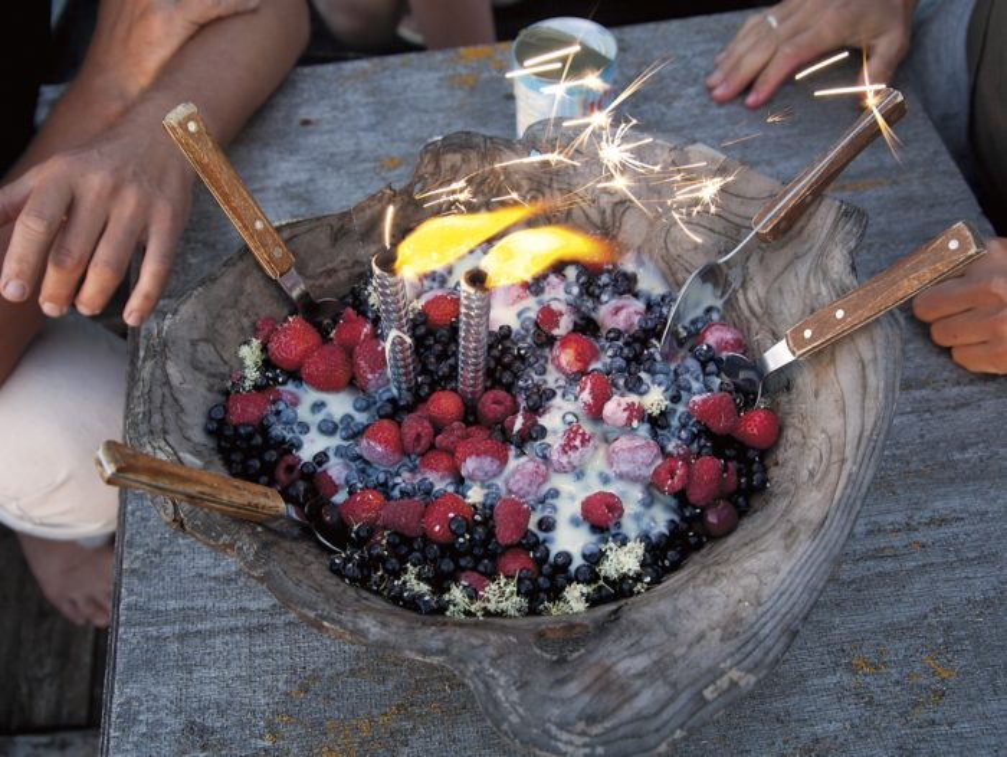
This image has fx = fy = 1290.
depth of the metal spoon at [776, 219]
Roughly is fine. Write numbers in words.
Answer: Sixty-two centimetres.
